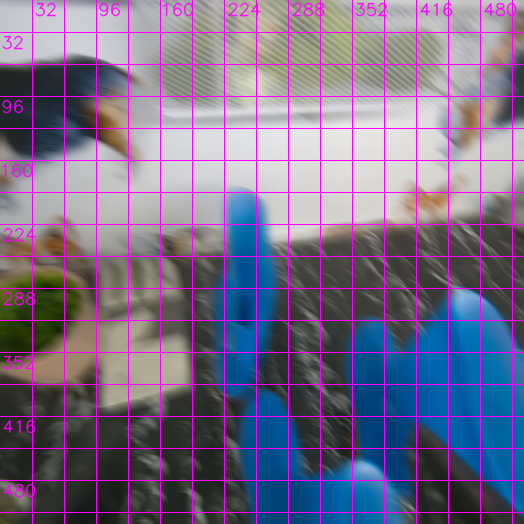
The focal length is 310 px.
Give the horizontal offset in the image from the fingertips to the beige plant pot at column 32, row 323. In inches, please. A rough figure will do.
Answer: About 12 inches to the left, I think.
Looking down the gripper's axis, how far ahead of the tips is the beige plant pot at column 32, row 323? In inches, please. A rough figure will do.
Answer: Approximately 10 inches.
